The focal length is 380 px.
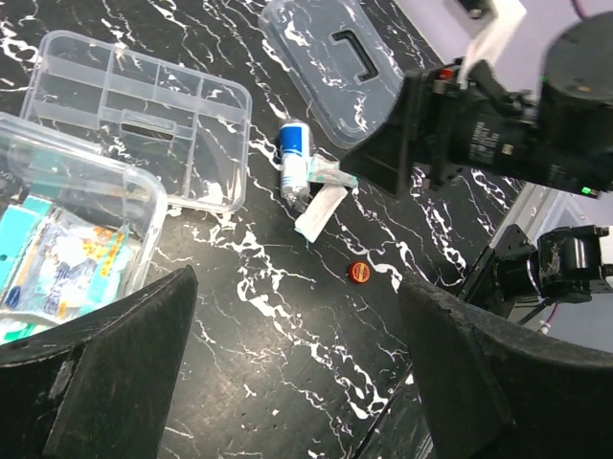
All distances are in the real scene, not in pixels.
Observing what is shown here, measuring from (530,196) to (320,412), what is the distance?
52.2 cm

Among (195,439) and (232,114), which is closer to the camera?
(195,439)

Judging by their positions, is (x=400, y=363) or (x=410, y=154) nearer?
(x=410, y=154)

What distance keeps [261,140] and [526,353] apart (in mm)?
408

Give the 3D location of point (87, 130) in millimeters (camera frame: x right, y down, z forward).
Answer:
(-207, -99, 363)

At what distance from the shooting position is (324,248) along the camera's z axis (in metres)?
0.441

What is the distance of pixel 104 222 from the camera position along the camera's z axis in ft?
1.144

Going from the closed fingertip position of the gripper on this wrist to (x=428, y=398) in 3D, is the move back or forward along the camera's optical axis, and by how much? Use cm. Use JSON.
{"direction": "back", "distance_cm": 3.6}

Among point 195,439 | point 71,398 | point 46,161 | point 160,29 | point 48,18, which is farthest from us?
point 160,29

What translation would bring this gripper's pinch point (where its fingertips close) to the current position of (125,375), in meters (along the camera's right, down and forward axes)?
(-0.041, 0.016, -0.058)

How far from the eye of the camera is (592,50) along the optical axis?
0.628 ft

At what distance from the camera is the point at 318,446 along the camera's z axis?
37.7cm

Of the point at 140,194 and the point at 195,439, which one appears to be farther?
the point at 195,439

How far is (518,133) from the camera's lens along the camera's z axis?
26.2 centimetres

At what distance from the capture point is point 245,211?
41.1 centimetres

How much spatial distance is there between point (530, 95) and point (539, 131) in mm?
49

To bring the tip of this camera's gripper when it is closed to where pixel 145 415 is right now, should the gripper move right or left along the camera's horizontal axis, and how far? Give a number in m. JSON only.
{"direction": "left", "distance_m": 0.041}

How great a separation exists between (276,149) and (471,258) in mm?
323

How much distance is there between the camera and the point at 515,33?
1.937 ft

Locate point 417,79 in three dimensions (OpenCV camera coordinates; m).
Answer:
(0.083, -0.108, 0.265)

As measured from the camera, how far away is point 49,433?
0.218 ft

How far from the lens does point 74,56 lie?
0.375 metres

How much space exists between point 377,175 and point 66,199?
0.275 metres

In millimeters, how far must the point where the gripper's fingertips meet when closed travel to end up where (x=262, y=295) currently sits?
252

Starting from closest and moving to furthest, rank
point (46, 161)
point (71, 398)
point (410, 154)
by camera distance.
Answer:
point (71, 398) → point (46, 161) → point (410, 154)

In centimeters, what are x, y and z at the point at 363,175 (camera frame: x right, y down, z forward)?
(5.8, -5.2, 34.4)

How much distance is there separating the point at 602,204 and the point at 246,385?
70.8 cm
